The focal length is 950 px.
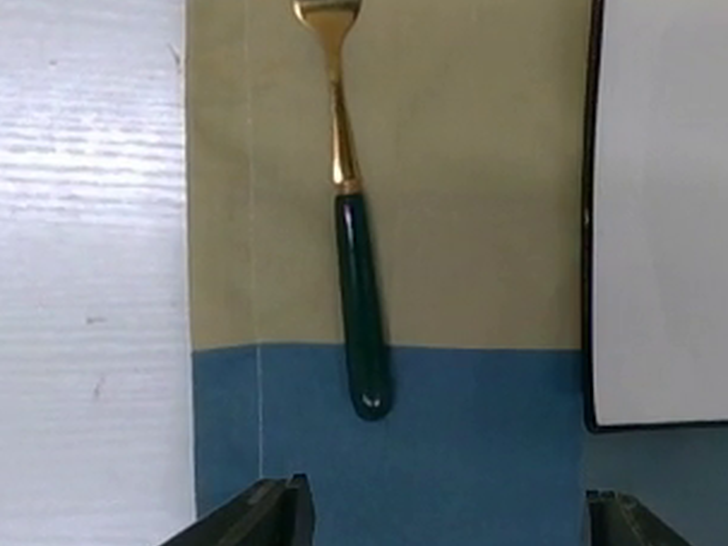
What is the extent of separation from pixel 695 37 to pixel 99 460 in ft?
0.88

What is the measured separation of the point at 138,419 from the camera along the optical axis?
1.176 ft

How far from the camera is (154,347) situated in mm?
355

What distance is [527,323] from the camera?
0.35 metres

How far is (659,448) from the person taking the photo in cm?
35.8

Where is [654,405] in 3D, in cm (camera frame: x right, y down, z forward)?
(10.9, 4.9, 34.4)

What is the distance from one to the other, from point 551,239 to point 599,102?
51mm

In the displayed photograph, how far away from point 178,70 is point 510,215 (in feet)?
0.41

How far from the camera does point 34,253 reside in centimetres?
34.9

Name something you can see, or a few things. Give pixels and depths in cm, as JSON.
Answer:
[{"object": "fork", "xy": [339, 128], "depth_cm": 34.0}]

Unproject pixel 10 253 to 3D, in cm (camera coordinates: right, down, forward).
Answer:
(-12.2, -0.5, 34.9)

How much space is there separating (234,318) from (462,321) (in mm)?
83

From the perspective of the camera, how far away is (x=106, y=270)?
350 mm

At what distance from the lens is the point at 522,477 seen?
1.175 feet

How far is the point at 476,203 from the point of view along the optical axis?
1.134 feet
